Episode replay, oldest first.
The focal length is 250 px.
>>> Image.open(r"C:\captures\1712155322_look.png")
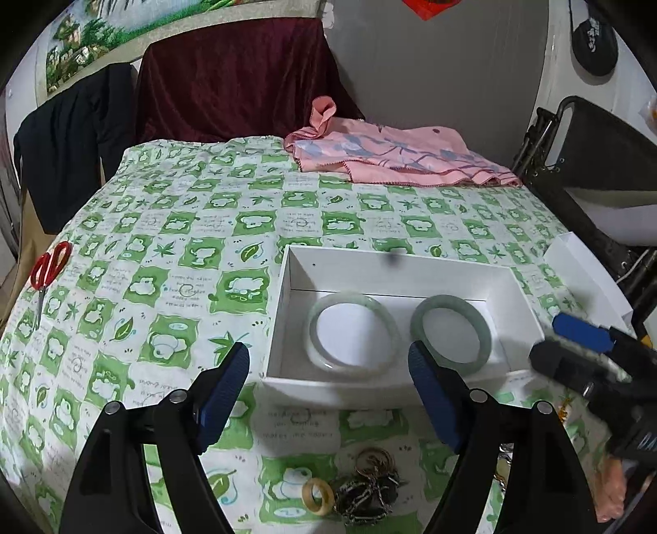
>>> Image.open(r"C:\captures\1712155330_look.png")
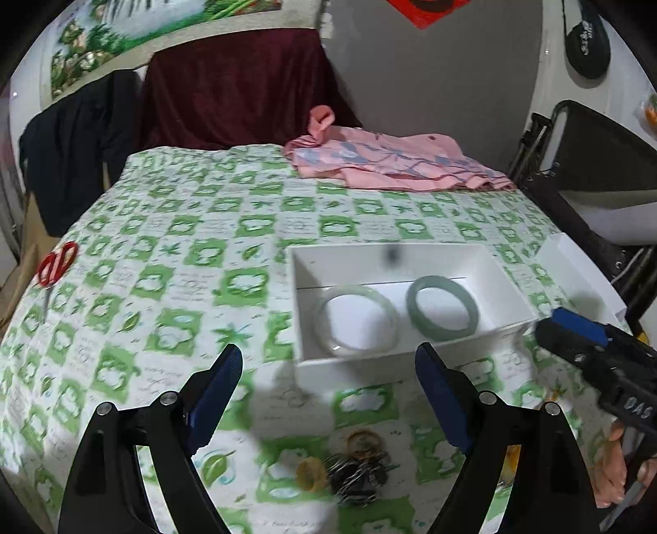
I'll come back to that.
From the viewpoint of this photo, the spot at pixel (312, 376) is 12.8 cm away.
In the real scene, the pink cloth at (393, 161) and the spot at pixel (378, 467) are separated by 46.0 cm, point to point.
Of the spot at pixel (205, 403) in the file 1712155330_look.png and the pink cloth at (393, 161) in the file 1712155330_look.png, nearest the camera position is the spot at pixel (205, 403) in the file 1712155330_look.png.
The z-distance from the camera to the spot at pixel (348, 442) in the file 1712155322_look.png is 12.3 cm.
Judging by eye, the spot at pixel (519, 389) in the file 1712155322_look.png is 14.5 cm from the camera.
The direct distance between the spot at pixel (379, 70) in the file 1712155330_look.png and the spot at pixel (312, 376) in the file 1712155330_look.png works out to 78.3 cm.
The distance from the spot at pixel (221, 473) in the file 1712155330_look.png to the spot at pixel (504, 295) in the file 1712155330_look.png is 25.2 cm.
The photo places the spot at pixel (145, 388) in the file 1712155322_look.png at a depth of 12.4 cm.
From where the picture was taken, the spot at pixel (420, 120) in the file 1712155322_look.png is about 62.9 cm away.
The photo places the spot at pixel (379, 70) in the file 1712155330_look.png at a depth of 53.0 cm.
